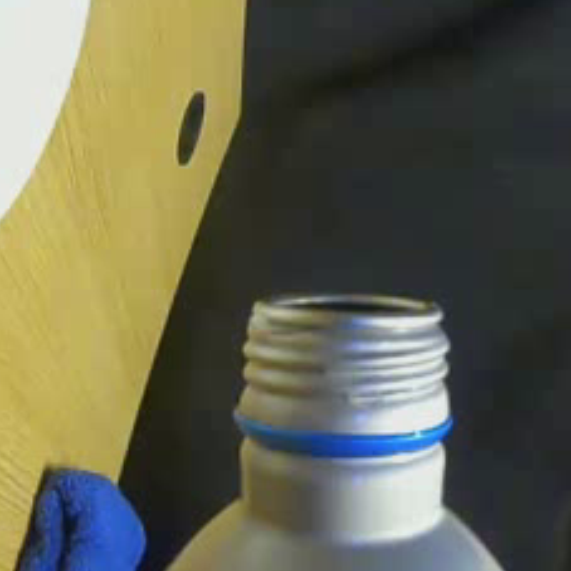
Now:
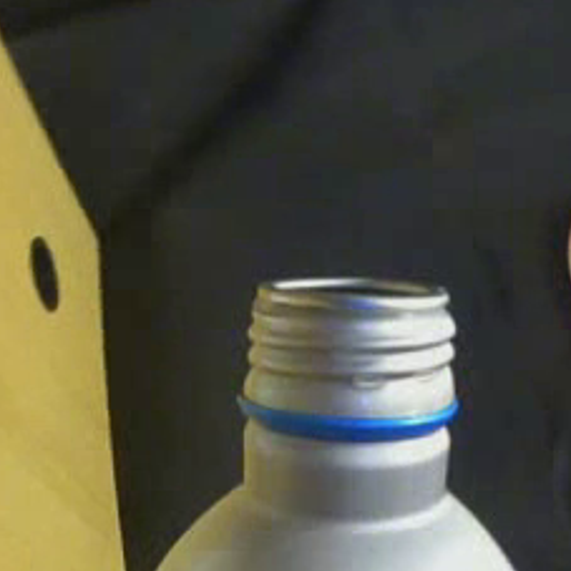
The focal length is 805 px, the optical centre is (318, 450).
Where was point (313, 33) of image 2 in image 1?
[529, 14]
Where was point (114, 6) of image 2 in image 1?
out of view
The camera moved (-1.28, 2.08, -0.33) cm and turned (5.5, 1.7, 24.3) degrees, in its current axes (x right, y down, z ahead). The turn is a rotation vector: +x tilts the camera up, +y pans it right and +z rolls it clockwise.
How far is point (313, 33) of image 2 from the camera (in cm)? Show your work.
Match in image 1: (529, 14)
Lens distortion: too large to triangulate
Depth by eye ≈ 75.1 cm
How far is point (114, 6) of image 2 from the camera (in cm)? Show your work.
Match in image 1: out of view, so can't triangulate
Depth by eye ≈ 72.4 cm
